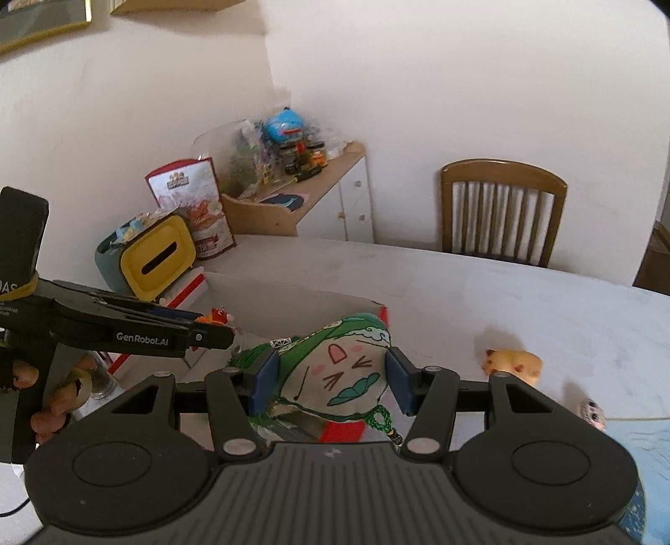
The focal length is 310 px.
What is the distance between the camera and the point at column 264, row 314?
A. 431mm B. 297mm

A

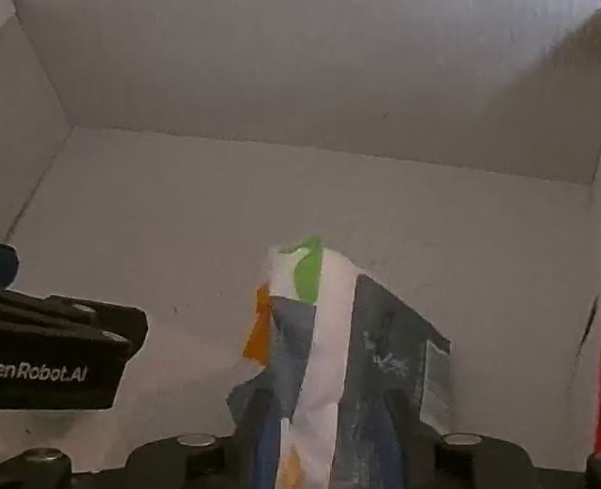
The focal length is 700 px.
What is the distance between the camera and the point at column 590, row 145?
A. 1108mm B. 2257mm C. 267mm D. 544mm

C

